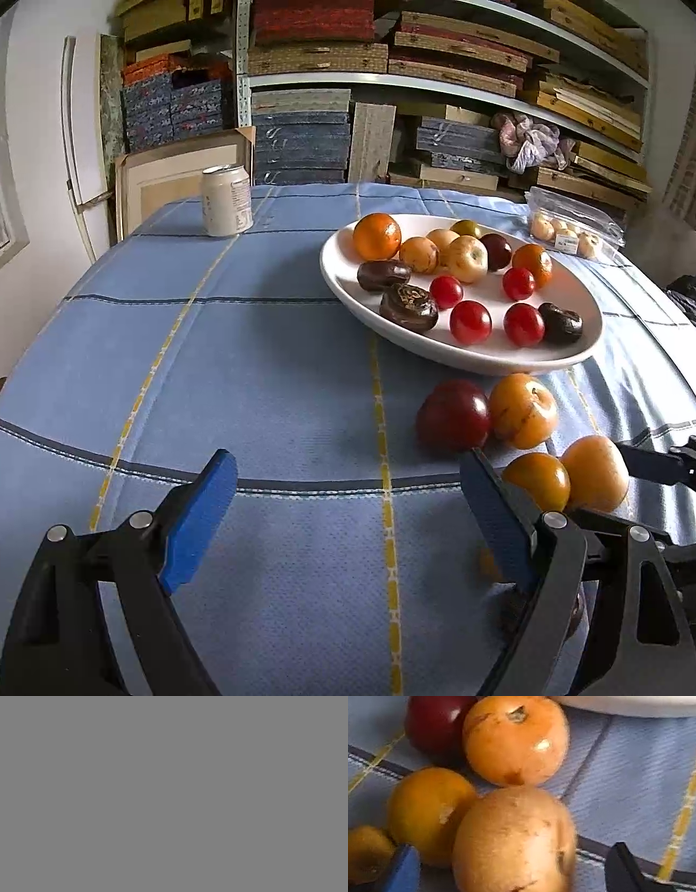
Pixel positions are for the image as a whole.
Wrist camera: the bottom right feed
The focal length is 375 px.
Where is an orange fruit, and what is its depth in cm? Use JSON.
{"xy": [517, 735], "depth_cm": 14.5}
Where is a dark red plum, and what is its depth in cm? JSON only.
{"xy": [439, 716], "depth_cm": 16.4}
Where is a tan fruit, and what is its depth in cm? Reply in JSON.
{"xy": [515, 853], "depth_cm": 10.3}
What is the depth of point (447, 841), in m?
0.128
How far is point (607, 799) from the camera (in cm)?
15.5
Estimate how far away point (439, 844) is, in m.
0.129
